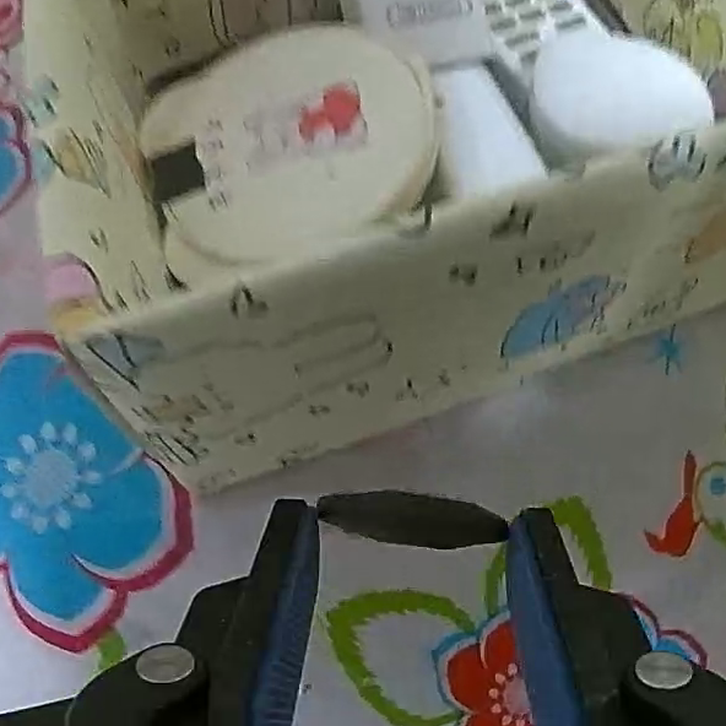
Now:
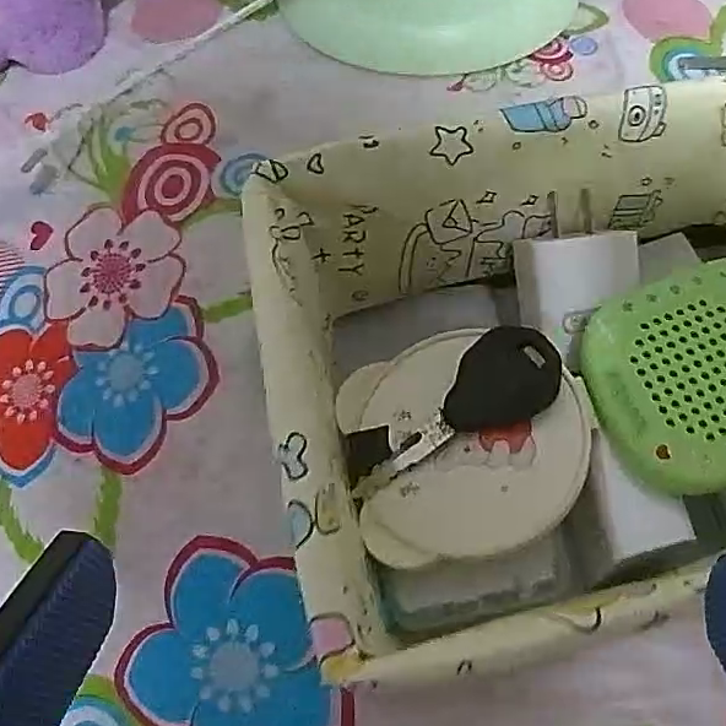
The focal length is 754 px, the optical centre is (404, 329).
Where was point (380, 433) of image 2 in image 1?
[188, 150]
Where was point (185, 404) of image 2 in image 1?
[1, 201]
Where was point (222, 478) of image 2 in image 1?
[37, 269]
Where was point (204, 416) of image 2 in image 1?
[19, 210]
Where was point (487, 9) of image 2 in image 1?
out of view
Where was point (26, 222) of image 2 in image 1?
out of view
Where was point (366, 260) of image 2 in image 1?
out of view
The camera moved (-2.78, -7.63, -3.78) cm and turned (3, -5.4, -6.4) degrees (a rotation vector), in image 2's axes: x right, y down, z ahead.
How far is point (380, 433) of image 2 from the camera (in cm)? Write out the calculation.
In image 1: (188, 150)
Lens distortion: too large to triangulate
Estimated depth: about 23.2 cm
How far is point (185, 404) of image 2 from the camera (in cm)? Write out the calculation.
In image 1: (1, 201)
Lens distortion: too large to triangulate
Estimated depth: about 29.0 cm
